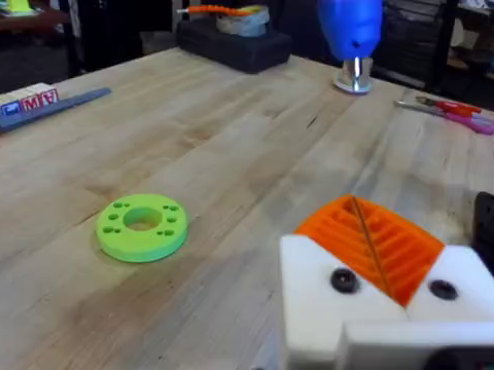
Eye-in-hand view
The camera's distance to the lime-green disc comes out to 40.1 centimeters.
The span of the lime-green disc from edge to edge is 8.6 centimeters.
